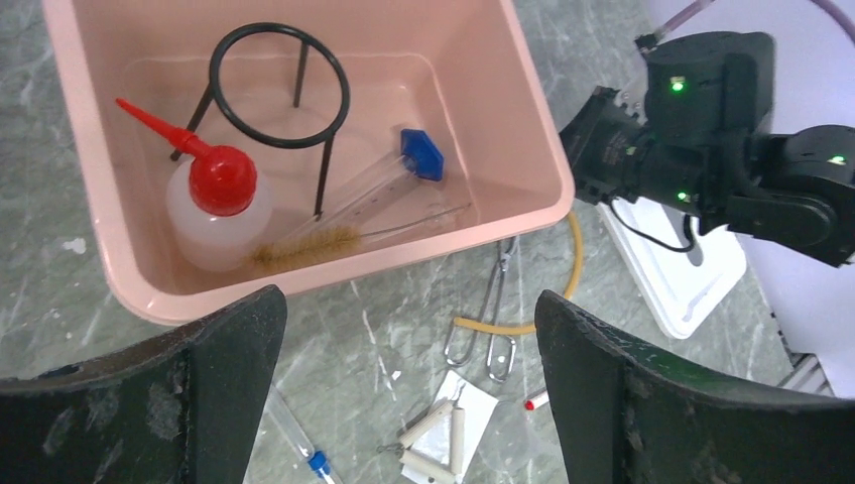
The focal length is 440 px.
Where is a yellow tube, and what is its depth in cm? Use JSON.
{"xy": [467, 323], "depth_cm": 42.1}
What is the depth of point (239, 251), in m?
0.277
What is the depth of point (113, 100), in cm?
22.7
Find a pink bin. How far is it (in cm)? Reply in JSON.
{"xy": [435, 59], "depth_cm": 40.9}
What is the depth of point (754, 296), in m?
0.643
